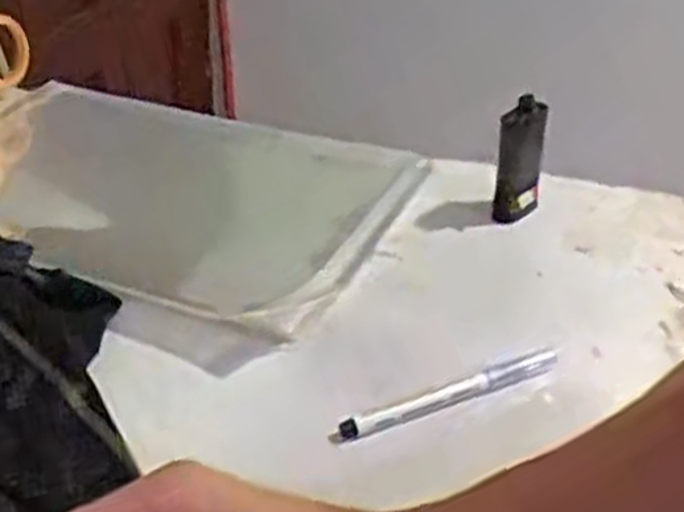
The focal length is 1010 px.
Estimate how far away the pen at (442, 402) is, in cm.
58.1
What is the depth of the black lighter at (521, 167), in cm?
73.4
